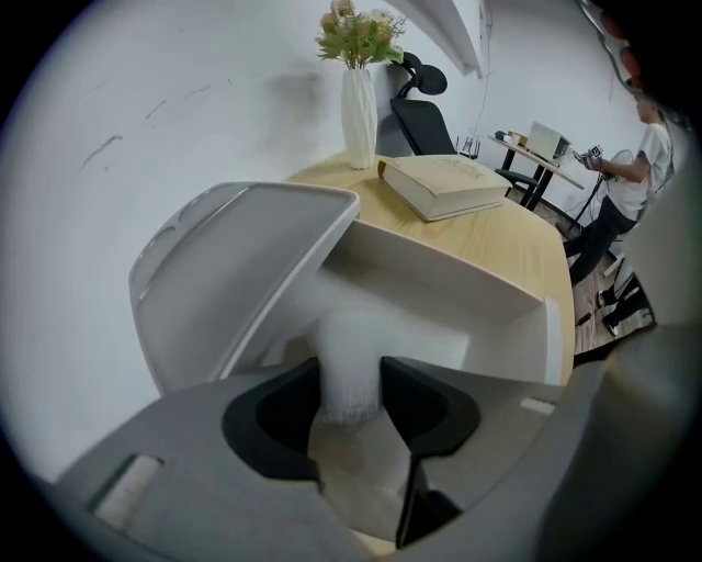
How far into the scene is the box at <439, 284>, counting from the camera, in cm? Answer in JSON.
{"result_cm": 15.1}
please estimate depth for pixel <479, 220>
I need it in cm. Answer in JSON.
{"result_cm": 24.6}
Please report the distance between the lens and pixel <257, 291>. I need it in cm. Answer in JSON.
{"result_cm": 9.5}
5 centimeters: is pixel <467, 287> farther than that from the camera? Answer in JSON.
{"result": true}
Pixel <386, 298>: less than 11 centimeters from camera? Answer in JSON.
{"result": false}
